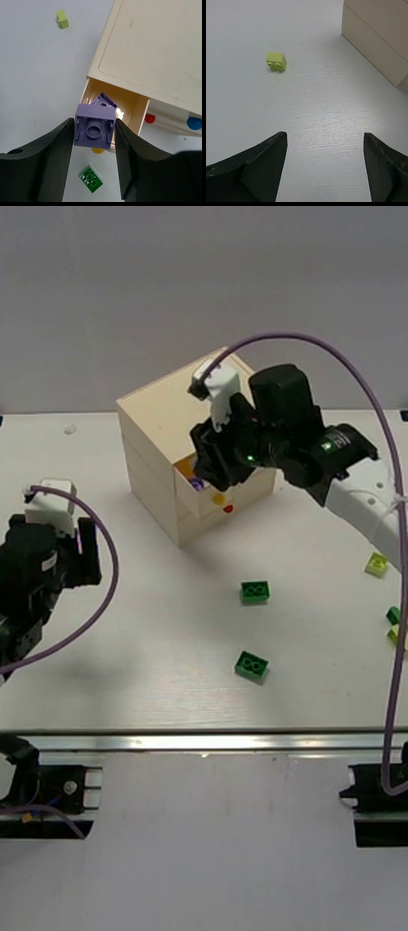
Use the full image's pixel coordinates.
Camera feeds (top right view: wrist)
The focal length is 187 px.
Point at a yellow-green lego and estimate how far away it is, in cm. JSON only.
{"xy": [276, 62], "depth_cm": 35.5}
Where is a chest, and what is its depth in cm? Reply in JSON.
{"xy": [391, 42], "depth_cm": 29.4}
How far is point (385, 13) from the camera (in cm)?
26.3
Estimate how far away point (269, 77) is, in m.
0.380
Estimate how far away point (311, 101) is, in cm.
36.6
